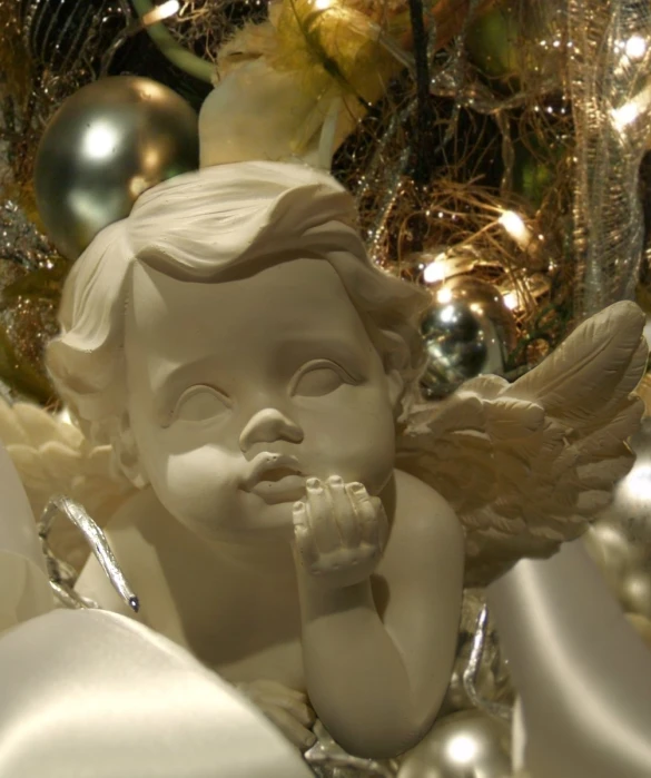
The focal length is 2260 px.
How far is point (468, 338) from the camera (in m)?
0.942
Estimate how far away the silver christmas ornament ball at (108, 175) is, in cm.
89.7
